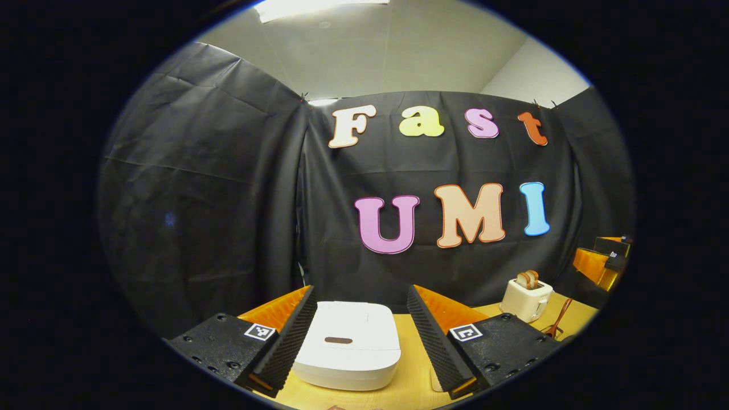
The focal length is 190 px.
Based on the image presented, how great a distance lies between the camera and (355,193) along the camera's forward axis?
893 millimetres

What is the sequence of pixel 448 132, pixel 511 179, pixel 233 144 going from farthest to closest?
1. pixel 448 132
2. pixel 511 179
3. pixel 233 144

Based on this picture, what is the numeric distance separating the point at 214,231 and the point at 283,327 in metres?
0.632

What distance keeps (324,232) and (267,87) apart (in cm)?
95.5

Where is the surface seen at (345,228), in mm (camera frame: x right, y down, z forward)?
(-80, 112, 873)

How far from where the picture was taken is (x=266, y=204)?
770 mm

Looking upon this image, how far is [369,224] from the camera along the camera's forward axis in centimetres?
82.9

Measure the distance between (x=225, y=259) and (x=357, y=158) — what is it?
82.8 centimetres

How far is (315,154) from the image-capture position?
1.007 metres

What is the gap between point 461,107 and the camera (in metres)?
0.791

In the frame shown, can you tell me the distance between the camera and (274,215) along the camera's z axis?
805 millimetres

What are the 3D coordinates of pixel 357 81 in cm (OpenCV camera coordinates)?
(-3.6, -102.9, 100.5)

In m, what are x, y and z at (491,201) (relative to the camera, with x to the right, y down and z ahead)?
(0.582, -0.033, 0.670)

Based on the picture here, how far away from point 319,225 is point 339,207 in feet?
0.501

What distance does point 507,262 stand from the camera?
24.05 inches

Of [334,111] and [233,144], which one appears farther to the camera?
[334,111]

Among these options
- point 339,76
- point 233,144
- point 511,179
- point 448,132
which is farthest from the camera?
point 339,76

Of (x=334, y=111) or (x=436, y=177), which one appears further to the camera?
(x=334, y=111)

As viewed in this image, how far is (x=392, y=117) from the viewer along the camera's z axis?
91.8 centimetres

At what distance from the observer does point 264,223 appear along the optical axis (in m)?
0.751

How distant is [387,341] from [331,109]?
1401mm

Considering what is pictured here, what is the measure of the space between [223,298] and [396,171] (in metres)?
0.988
